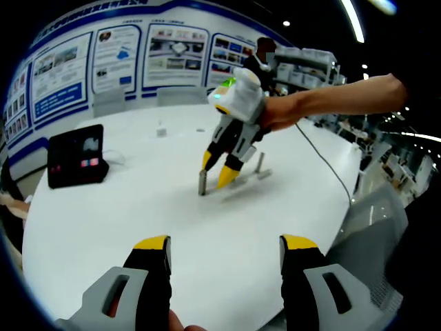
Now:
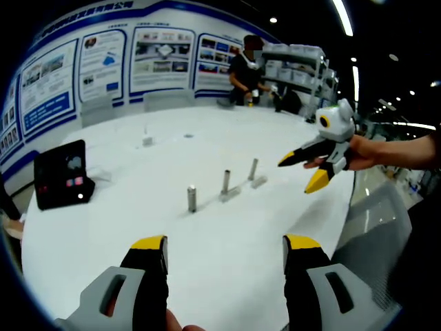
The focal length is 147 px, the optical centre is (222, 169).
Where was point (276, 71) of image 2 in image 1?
[288, 74]
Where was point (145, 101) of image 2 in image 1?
[158, 96]
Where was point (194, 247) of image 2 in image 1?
[201, 225]
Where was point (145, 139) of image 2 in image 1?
[159, 130]
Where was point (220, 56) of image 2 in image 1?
[233, 57]
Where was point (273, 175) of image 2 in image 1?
[278, 169]
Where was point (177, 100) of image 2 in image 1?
[190, 96]
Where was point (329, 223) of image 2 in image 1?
[329, 218]
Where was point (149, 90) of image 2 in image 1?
[162, 86]
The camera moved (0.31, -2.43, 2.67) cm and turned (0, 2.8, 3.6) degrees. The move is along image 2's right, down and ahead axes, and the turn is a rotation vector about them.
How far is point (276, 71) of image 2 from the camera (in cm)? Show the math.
Match in image 1: (288, 74)
Lens distortion: too large to triangulate
Depth by eye ≈ 219.0 cm
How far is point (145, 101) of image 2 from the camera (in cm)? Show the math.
Match in image 1: (158, 96)
Lens distortion: too large to triangulate
Depth by eye ≈ 86.1 cm
